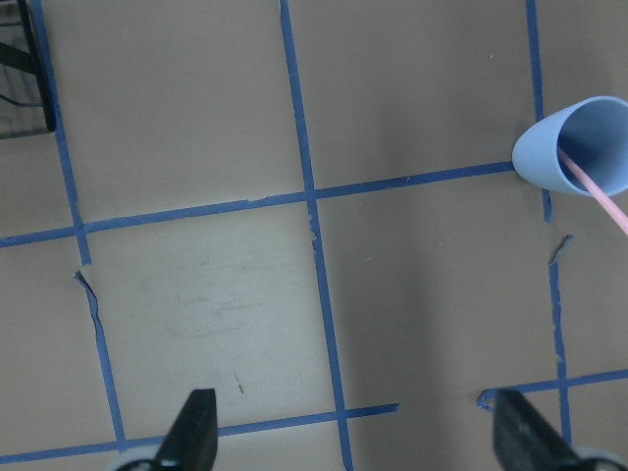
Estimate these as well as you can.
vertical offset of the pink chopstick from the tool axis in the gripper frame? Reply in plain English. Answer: For the arm to point straight at the pink chopstick, its up/down shift in the gripper's own frame is 0.061 m up.
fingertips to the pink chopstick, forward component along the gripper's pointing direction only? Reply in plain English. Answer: The fingertips would draw level with the pink chopstick after a forward move of 0.196 m.
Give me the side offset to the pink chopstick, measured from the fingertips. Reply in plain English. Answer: Measured sideways from the fingers, the position of the pink chopstick is 0.214 m right.
